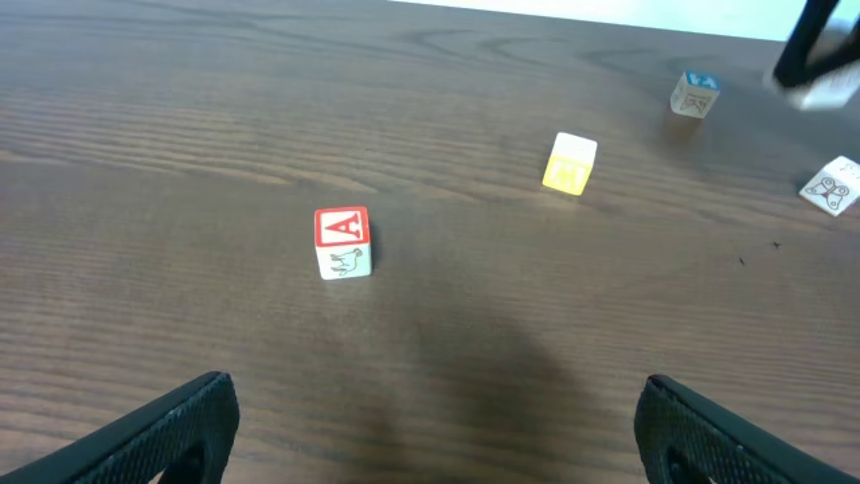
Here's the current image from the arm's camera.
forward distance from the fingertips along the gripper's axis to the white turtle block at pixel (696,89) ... 13.7 inches
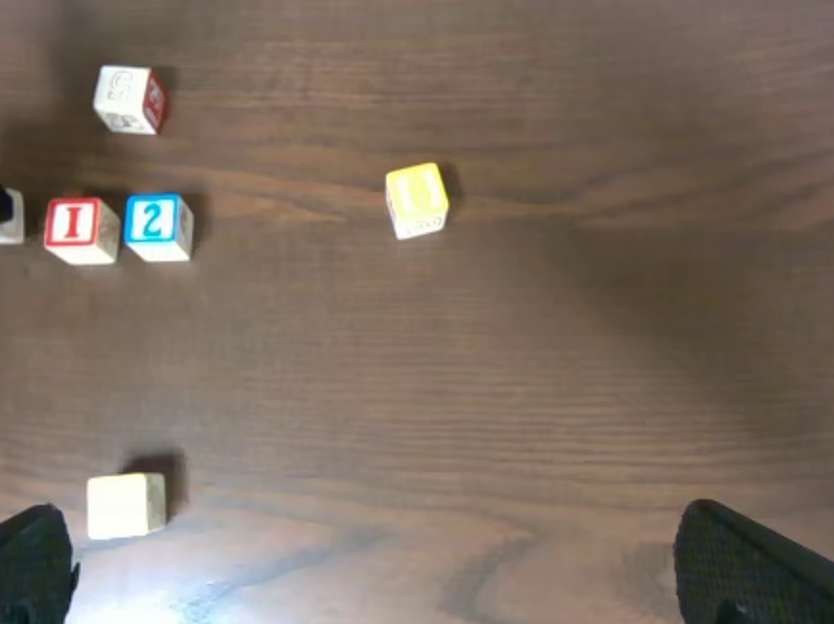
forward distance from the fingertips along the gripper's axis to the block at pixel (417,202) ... 10.9 inches
